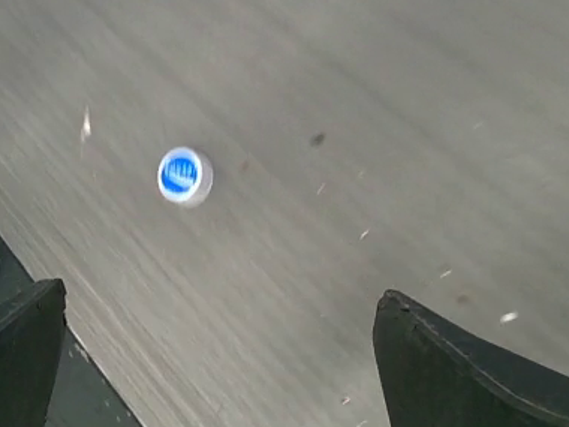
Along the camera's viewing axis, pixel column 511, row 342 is 29 cm out.
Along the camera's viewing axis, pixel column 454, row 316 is 30 cm out.
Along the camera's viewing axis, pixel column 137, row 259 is 36 cm out.
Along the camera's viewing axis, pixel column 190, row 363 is 34 cm out.
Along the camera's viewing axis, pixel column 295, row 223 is 33 cm out.
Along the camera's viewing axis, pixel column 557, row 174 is 29 cm out.
